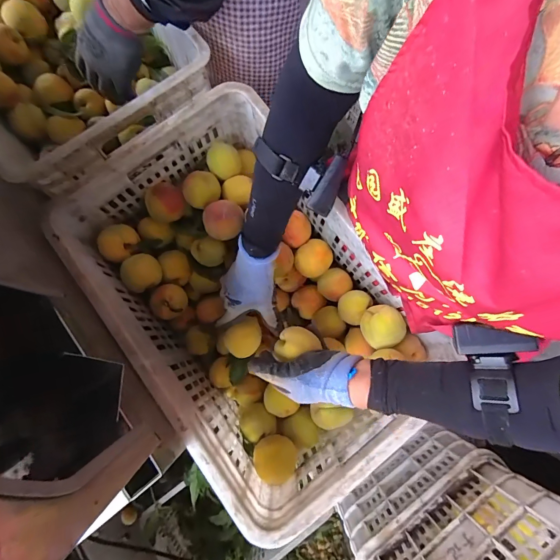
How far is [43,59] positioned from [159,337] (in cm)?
61.0

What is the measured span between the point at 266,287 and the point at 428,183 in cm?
27.6

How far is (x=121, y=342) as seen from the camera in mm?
421

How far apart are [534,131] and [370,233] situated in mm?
165

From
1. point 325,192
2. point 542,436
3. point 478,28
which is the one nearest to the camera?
point 478,28

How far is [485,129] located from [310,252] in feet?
1.244

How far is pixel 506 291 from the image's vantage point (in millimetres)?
195

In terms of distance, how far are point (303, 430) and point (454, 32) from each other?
0.521 m

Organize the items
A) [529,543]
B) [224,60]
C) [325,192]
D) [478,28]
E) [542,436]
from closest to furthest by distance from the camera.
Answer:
[478,28]
[542,436]
[325,192]
[529,543]
[224,60]

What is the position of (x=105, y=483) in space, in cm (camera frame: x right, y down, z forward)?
(-11.8, 13.7, 22.6)

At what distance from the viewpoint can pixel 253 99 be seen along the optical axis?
0.482 meters

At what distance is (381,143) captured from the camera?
0.818ft

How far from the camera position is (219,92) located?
0.485m

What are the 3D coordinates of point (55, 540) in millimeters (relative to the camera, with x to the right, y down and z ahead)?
(-111, 129, 165)

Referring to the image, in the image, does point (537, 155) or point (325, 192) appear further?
point (325, 192)

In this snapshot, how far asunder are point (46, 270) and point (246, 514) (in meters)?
0.368

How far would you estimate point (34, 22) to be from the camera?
1.984ft

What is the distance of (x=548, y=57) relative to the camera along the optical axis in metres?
0.154

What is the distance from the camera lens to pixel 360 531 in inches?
27.47

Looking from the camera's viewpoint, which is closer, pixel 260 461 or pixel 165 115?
pixel 260 461

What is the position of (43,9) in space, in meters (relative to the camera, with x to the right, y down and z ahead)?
(-0.452, -0.519, 0.625)

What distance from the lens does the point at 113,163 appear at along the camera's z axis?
0.469m
